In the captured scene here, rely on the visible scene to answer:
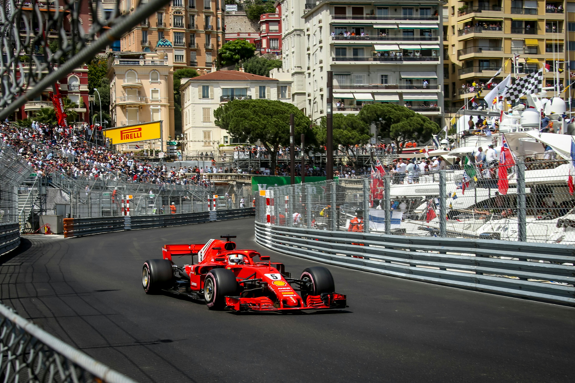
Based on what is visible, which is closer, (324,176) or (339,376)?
(339,376)

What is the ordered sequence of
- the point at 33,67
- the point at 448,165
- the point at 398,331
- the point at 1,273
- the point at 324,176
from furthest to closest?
the point at 324,176
the point at 448,165
the point at 1,273
the point at 398,331
the point at 33,67

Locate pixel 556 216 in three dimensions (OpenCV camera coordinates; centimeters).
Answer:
(406, 38, 889)

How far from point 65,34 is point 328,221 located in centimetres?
1322

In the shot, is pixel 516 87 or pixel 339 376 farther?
pixel 516 87

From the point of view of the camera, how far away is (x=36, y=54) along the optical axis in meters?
3.75

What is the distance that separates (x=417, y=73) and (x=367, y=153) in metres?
15.3

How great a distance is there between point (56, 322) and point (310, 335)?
125 inches

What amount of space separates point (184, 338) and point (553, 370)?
383 centimetres

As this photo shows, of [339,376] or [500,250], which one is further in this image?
[500,250]

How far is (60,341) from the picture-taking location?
2485 mm

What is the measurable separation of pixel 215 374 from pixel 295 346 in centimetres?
132

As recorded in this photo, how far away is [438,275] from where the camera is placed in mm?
11480

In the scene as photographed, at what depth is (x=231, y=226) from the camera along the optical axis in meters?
34.1

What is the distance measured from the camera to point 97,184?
1205 inches

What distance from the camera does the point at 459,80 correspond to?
71.9 meters

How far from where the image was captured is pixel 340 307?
836 centimetres

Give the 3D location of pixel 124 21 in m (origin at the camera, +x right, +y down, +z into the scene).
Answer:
(-0.75, -0.78, 2.71)

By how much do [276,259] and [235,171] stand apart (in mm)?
40524

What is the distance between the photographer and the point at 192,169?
2189 inches

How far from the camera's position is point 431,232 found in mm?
11985

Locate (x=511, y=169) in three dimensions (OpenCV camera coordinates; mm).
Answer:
(3808, -370, 9998)

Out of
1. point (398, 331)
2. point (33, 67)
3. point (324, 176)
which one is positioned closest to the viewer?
point (33, 67)
